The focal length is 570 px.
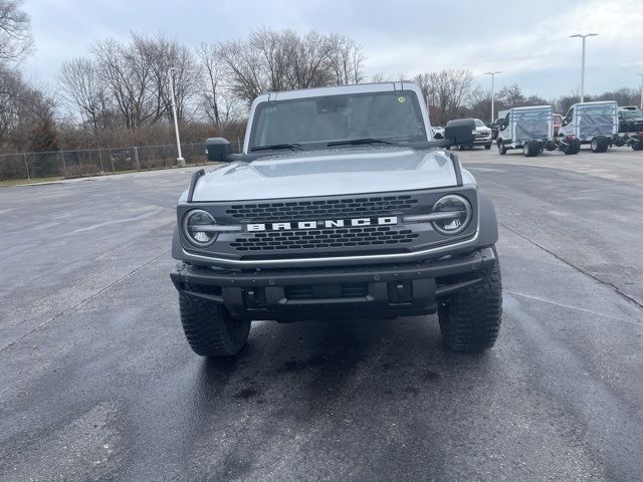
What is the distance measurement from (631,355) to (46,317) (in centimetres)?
547

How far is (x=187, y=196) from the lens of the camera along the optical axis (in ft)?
12.2

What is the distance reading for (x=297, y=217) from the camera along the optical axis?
3436mm

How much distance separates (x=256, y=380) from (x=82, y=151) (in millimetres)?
40594

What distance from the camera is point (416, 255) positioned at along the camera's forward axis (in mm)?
3398

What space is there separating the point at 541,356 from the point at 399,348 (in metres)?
1.05

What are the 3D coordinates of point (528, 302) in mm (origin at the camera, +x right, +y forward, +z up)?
(2030, 5531, -605)

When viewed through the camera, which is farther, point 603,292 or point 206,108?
point 206,108

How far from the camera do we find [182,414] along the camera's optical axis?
3600mm

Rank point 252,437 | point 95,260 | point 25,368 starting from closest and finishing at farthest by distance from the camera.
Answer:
point 252,437
point 25,368
point 95,260

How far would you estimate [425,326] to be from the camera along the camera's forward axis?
4.93 metres

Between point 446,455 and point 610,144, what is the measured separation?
28.1 metres

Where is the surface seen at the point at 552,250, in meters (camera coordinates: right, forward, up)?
(3.18, 7.80, -0.13)

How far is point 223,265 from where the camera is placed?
3.57m

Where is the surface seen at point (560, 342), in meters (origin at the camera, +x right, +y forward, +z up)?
(1.88, 4.45, -0.80)

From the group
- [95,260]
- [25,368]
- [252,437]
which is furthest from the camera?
[95,260]

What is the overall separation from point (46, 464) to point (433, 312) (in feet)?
8.04

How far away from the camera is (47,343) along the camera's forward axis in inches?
202

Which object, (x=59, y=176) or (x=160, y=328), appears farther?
(x=59, y=176)

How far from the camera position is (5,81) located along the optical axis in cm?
4331

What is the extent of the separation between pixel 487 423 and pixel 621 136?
2811 cm

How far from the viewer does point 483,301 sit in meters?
3.78

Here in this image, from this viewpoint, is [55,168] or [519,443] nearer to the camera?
[519,443]
